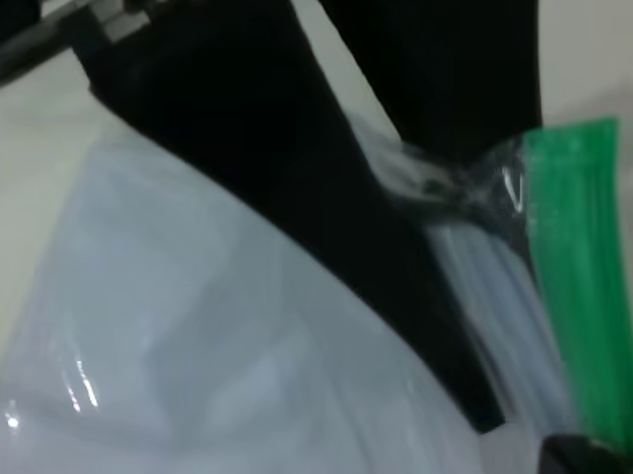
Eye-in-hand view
Along the camera's viewing axis, the spot at (x=112, y=144) is 265 mm out.
From the viewpoint of this photo, the spot at (x=625, y=8) is 238 mm away.
The spot at (x=110, y=206) sits 256 mm from the camera.
